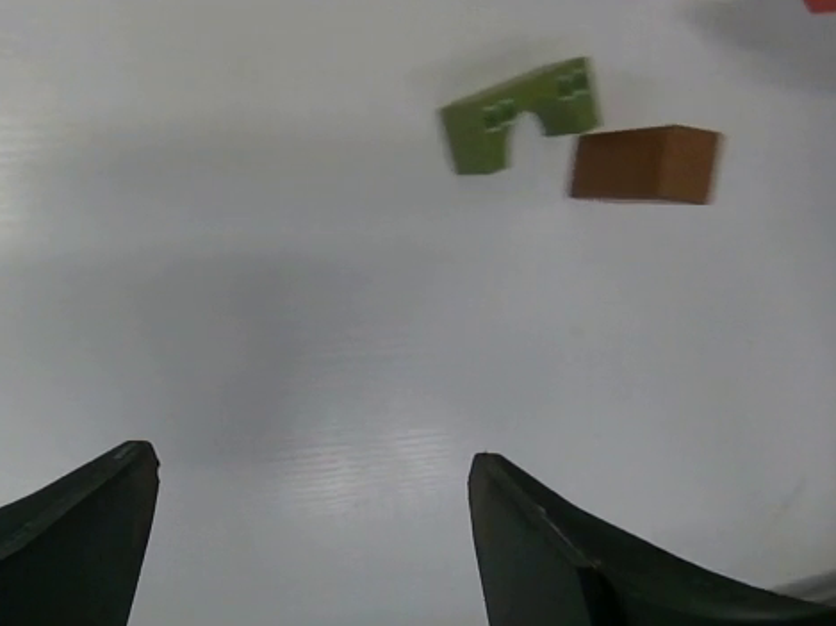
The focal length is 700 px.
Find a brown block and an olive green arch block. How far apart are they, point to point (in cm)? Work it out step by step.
Brown block: at (660, 163), depth: about 28.6 cm
Olive green arch block: at (557, 91), depth: about 29.1 cm
Gap across the image: about 5.2 cm
Depth gap = 29.1 - 28.6 = 0.5 cm
Distance = sqrt(gap across the image^2 + depth gap^2) = sqrt(5.2^2 + 0.5^2) = 5.2 cm
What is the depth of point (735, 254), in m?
0.390
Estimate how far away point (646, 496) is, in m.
0.410
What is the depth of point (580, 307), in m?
0.359
